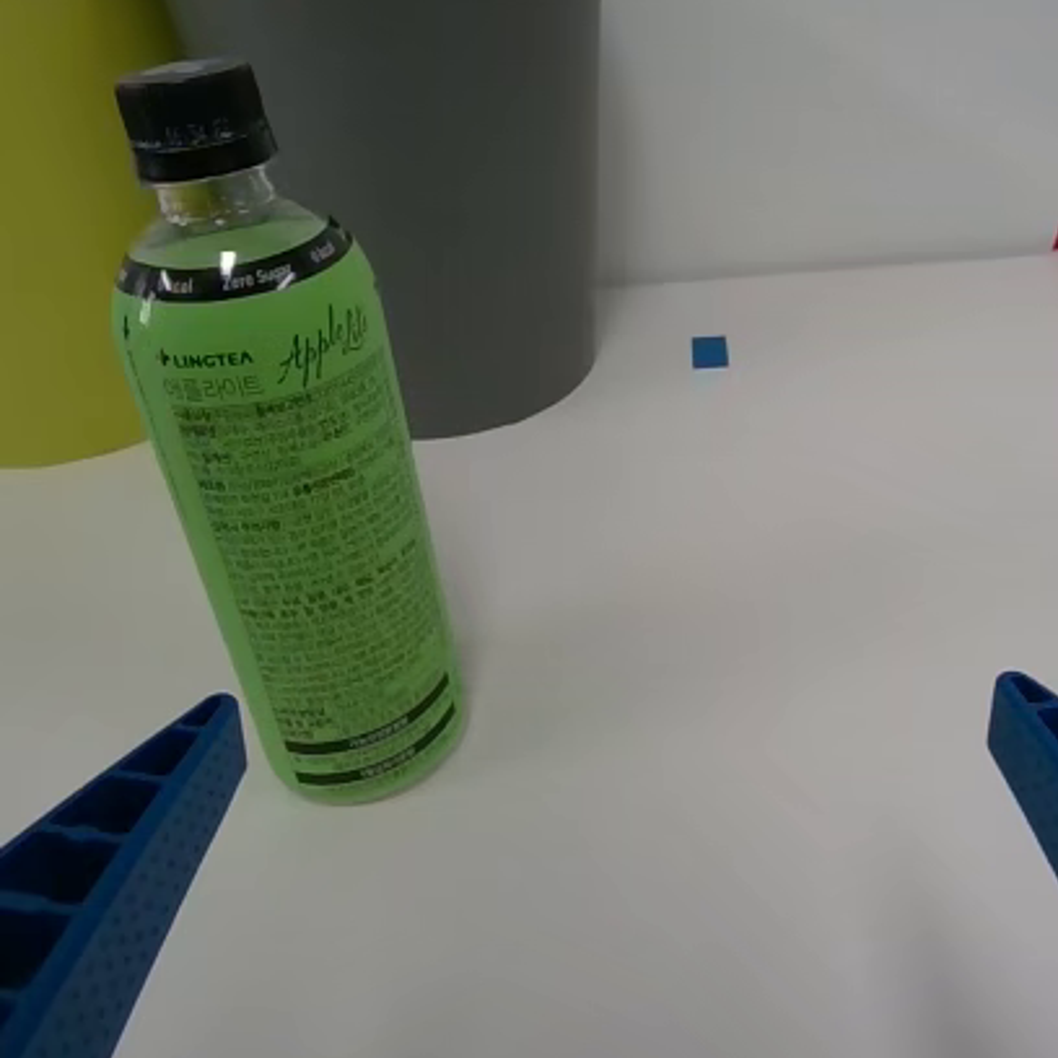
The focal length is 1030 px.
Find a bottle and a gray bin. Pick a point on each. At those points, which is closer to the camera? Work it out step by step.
Bottle: pixel (294, 470), depth: about 24.3 cm
Gray bin: pixel (413, 156), depth: about 41.4 cm
Comparison: 24.3 < 41.4
Closer to the camera: bottle
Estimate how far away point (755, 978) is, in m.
0.24
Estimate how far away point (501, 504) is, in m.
0.44
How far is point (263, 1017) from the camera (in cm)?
24.4
